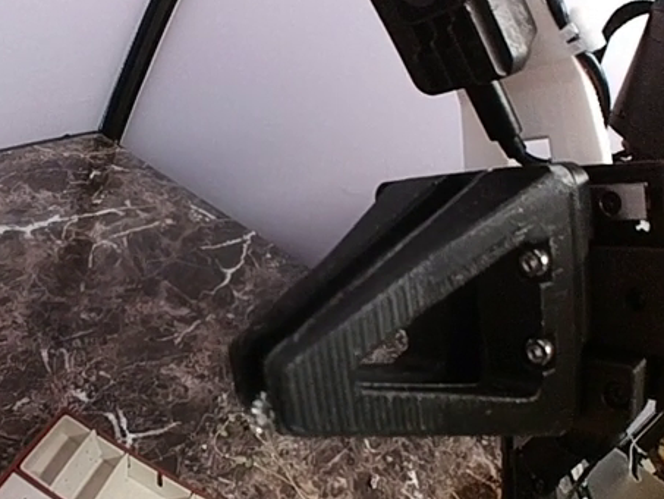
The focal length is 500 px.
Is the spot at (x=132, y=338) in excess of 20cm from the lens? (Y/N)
Y
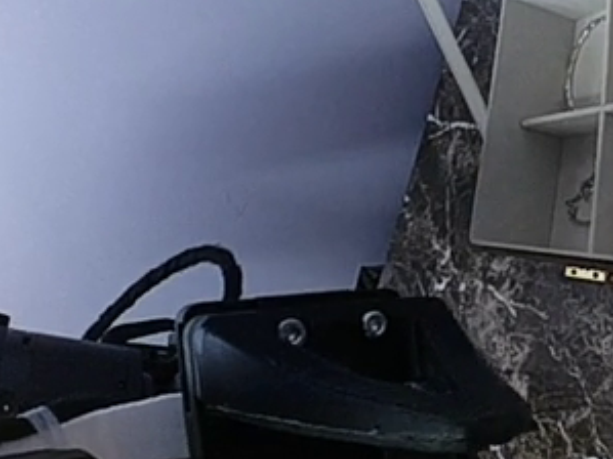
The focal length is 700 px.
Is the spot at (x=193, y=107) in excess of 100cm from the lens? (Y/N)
N
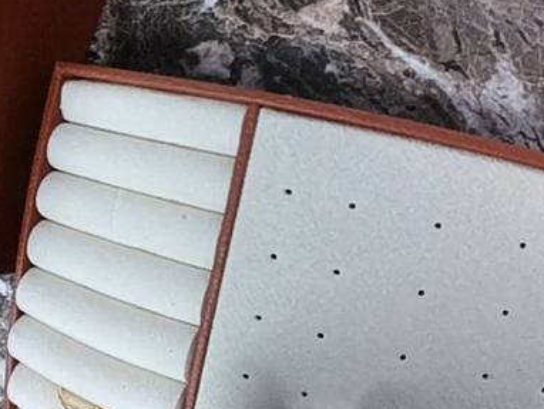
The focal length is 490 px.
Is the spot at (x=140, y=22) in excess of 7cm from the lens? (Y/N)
Y
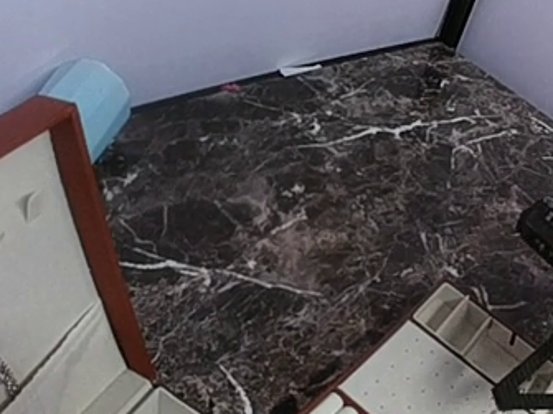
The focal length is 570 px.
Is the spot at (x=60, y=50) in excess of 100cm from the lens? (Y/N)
N
